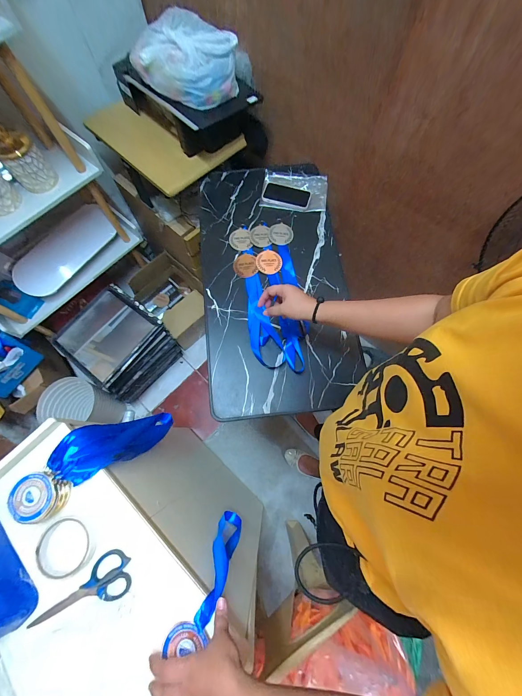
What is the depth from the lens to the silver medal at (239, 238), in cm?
79.1
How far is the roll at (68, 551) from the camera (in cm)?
43.5
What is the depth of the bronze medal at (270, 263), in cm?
76.7
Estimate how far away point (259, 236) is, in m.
0.793
